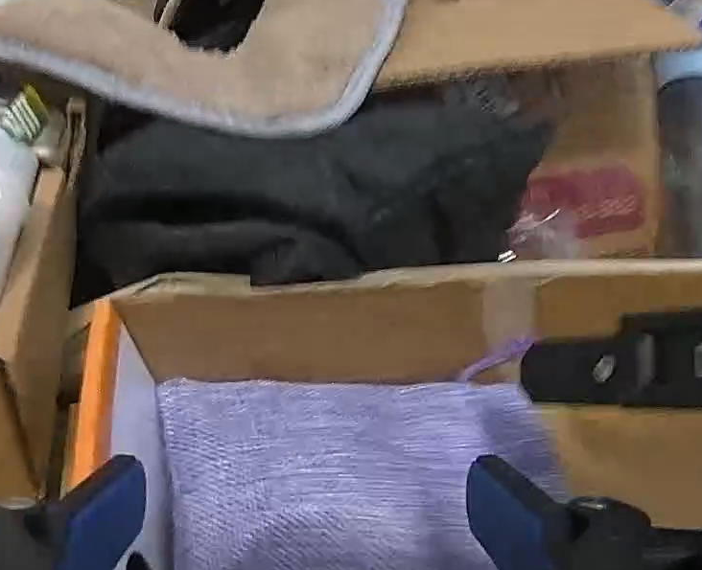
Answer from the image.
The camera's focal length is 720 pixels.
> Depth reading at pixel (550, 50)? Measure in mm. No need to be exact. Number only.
341
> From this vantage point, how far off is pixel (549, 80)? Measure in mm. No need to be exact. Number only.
423
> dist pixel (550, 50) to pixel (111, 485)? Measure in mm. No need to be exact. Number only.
308
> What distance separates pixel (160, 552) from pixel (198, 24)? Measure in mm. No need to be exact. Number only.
442
